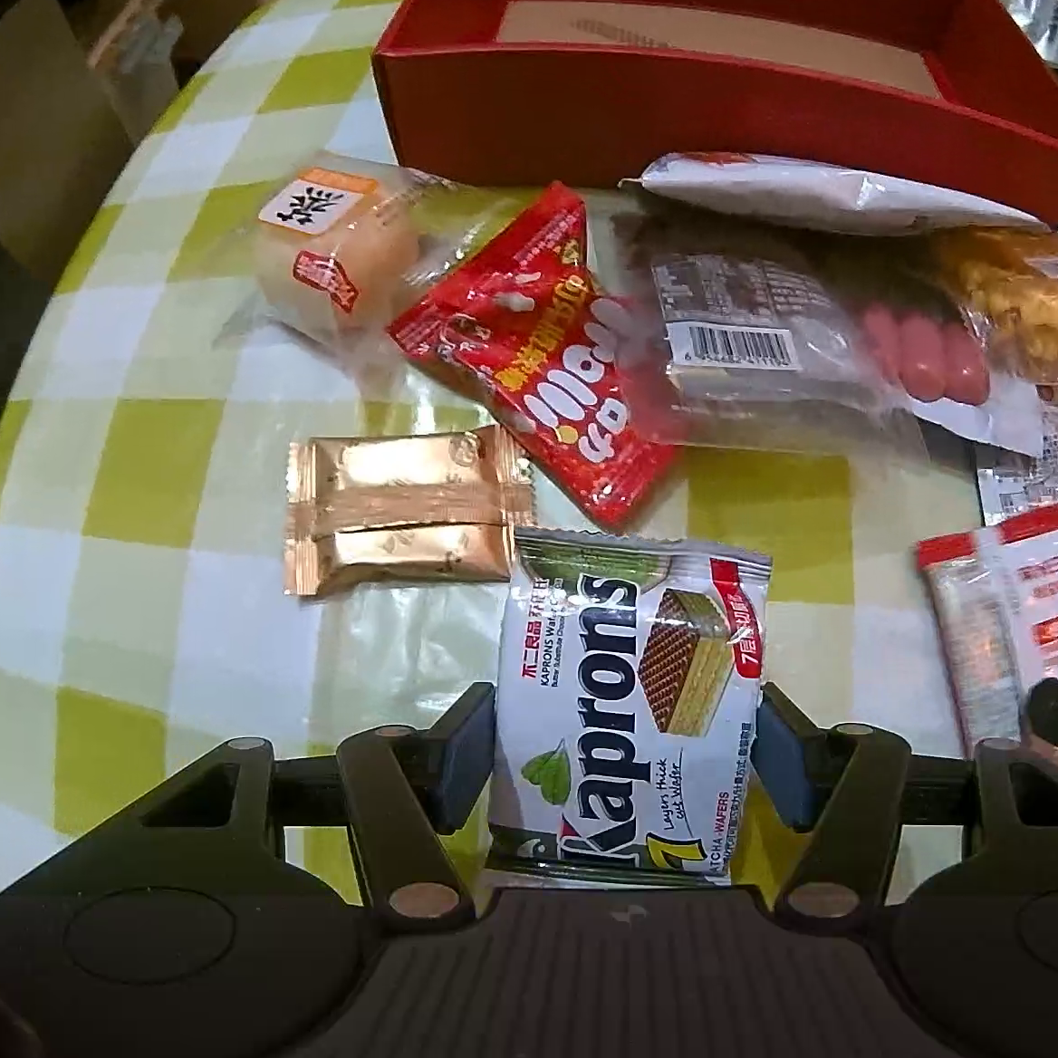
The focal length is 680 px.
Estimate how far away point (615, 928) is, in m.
0.057
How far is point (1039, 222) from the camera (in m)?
0.180
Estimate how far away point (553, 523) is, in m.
0.208
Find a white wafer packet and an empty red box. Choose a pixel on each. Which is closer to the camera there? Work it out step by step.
White wafer packet: at (629, 700), depth ≈ 13.9 cm
Empty red box: at (749, 122), depth ≈ 20.8 cm
Compare the depths: 13.9 < 20.8
Answer: white wafer packet
